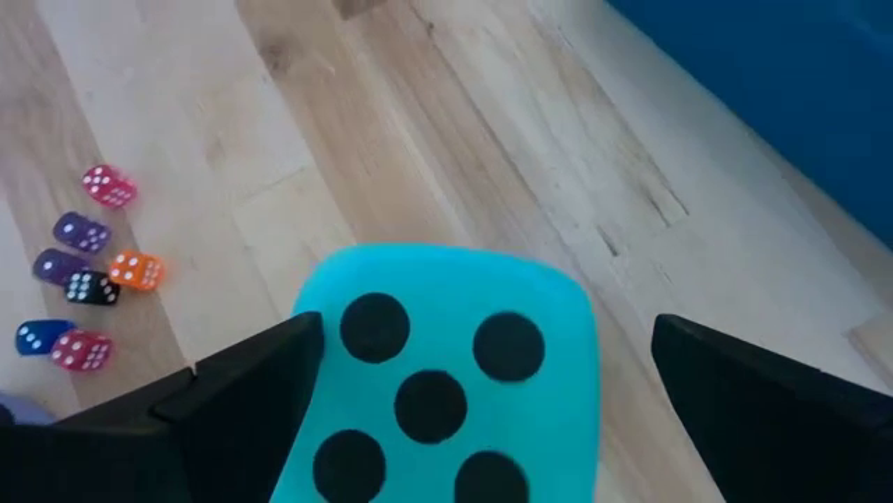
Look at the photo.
Prompt: Reading the photo row by row from the top, which of the purple die seen at (81,232) or the turquoise die seen at (497,412) would you reach first?
Response: the purple die

Prompt: After a horizontal flip of the picture, which one should I tell a viewer is the rightmost, the turquoise die seen at (497,412) or the red die seen at (109,187)?
Response: the red die

Prompt: To get the red die seen at (109,187) closer to the gripper, should someone slide it left or right in the camera image?
Response: right

Prompt: Would a camera move just long enough to touch the turquoise die seen at (497,412) be too short to touch the red die seen at (109,187)?
Response: yes

Prompt: Facing the camera, which way do I nudge the turquoise die seen at (497,412) so it gets nearer the purple die seen at (81,232), my right or left?
Response: right

